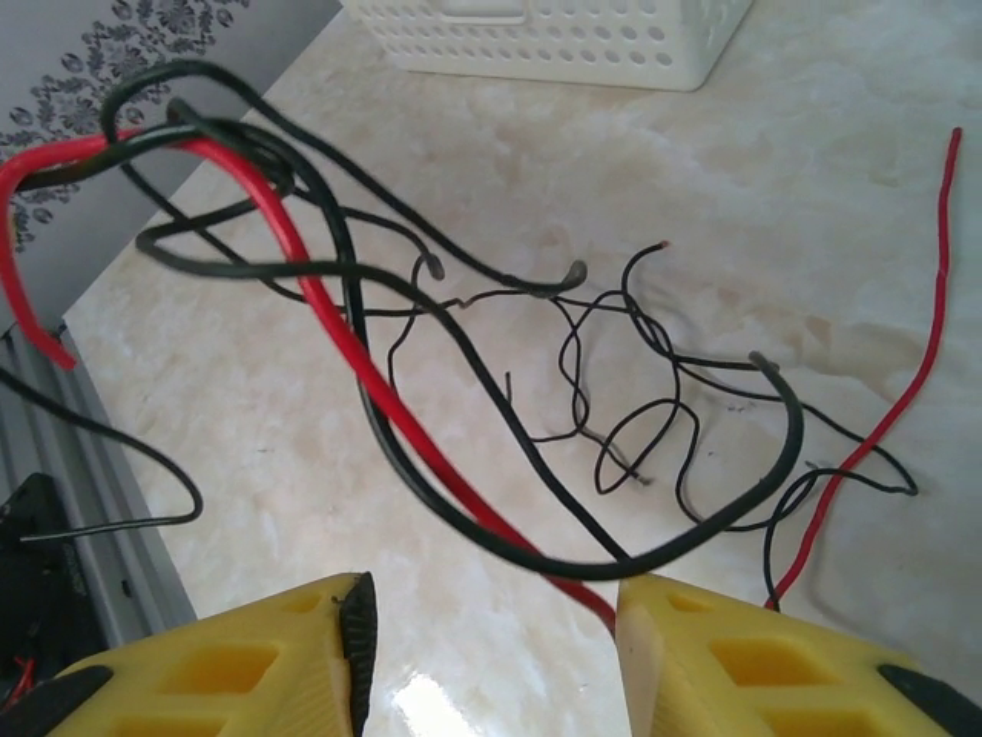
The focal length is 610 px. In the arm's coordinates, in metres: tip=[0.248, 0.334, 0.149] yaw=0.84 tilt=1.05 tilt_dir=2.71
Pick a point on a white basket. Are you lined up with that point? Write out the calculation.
White basket: pixel (655, 45)
Where the gripper would land if lowered straight down: (677, 667)
Error right in the image ≈ 0.038 m (as if seen from straight overhead; perspective puts the point's pixel left of the landing spot)
Error up in the image ≈ 0.263 m
Image right, in the arm's axes = (cos(yaw), sin(yaw)) = (cos(0.84), sin(0.84)) = (0.667, 0.745)
Image up, in the arm's axes = (-sin(yaw), cos(yaw)) = (-0.745, 0.667)
Move = error right * image right + error up * image up = 0.038 * (0.667, 0.745) + 0.263 * (-0.745, 0.667) = (-0.171, 0.204) m
New position = tip + move = (0.248, 0.334) + (-0.171, 0.204) = (0.077, 0.538) m
Length of the move = sqrt((-0.171)^2 + 0.204^2) = 0.266 m
Lined up (within 0.02 m)? 0.266 >= 0.02, so no
